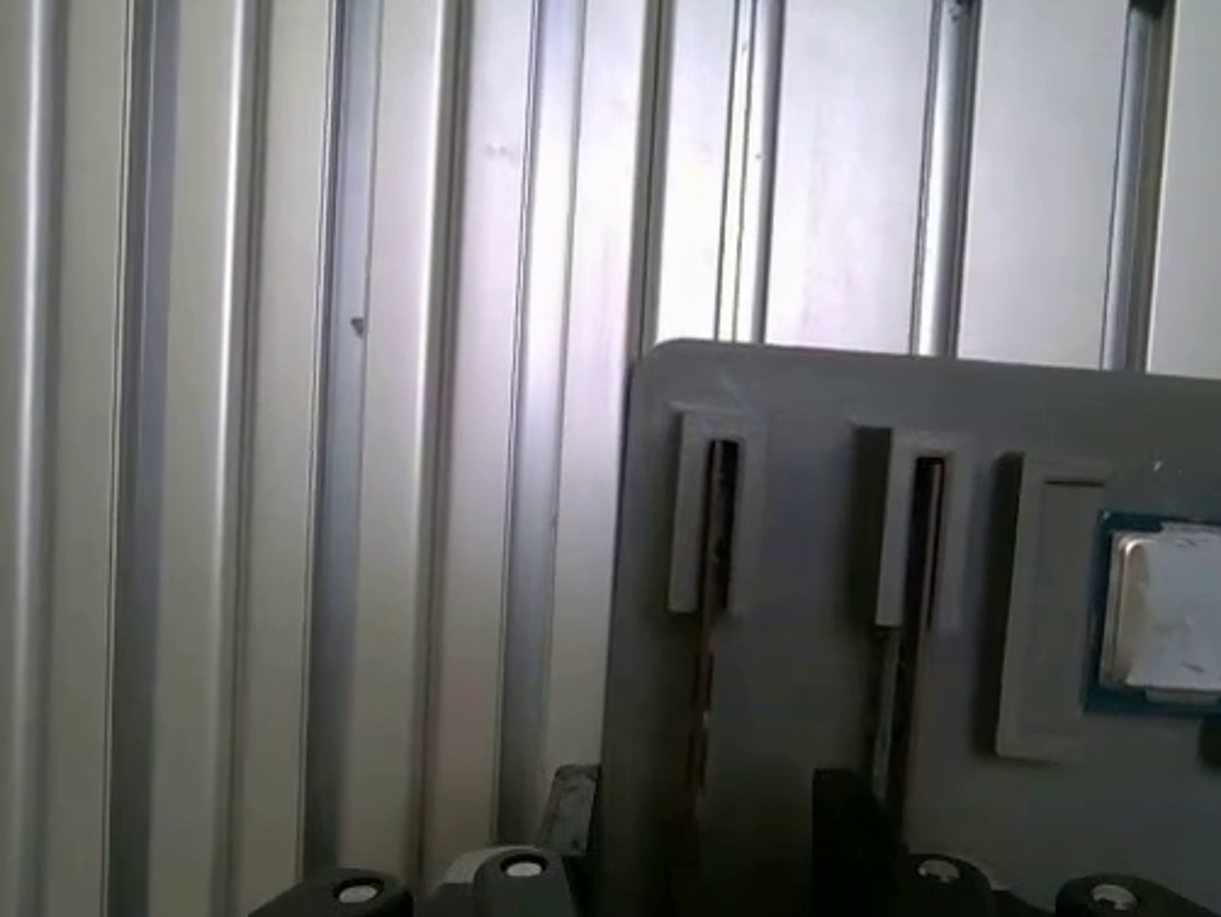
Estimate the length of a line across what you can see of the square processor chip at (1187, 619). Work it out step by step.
Real size: about 3.6 cm
Edge pixels: (1181, 713), (1195, 521)
Size in pixels = sqrt((1195 - 1181)^2 + (713 - 521)^2) = 193 px
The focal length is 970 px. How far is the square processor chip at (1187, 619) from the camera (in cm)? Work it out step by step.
Distance = focal length * real size / size in pixels = 970 * 3.6 / 193 = 18.1 cm
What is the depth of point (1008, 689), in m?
0.178
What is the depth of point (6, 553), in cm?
19.2
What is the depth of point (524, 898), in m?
0.102
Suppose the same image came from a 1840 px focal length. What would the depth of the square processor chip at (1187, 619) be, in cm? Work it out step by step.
Distance = focal length * real size / size in pixels = 1840 * 3.6 / 193 = 34.3 cm
